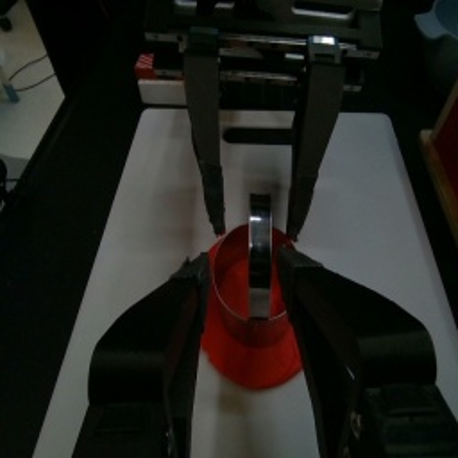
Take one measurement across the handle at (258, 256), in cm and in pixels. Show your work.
True size ≈ 1.2 cm
Edge pixels: (249, 256), (271, 256)
Apparent size = 271 − 249 = 22 px
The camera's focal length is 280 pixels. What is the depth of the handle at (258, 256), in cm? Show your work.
Distance from the camera = focal length × true size ÷ apparent size = 280 × 1.2 ÷ 22 = 15.3 cm
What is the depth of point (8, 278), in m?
0.233
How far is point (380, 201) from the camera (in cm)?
25.6
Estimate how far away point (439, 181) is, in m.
0.252
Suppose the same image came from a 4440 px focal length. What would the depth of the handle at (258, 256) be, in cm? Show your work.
Distance from the camera = focal length × true size ÷ apparent size = 4440 × 1.2 ÷ 22 = 242.2 cm
